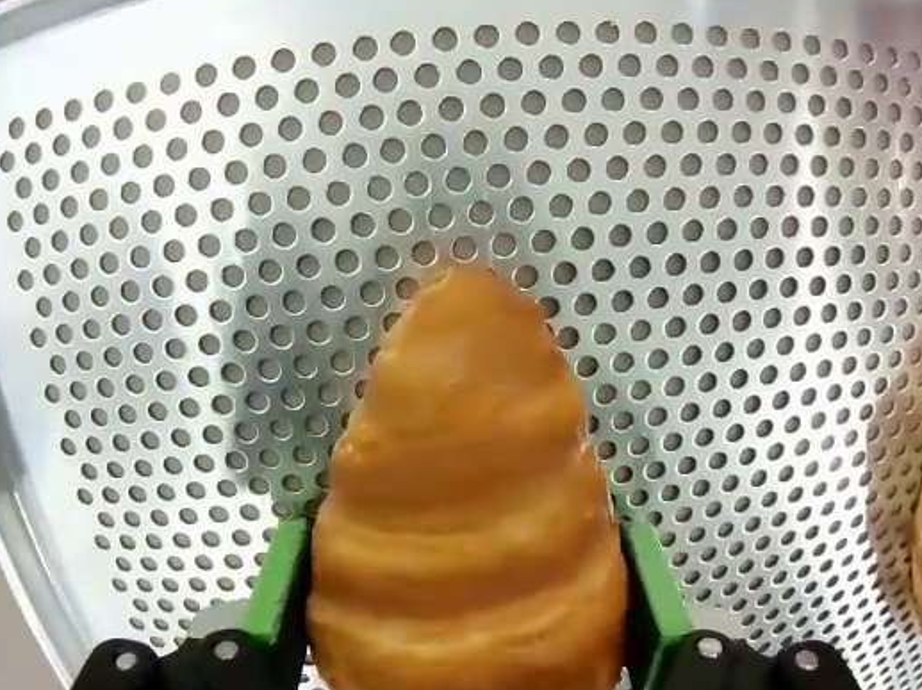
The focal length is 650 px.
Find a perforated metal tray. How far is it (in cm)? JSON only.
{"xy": [742, 147], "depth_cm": 12.5}
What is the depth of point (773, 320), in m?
0.14
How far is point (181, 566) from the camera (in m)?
0.15
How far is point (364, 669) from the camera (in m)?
0.10
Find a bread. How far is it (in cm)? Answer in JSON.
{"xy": [469, 592], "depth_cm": 10.2}
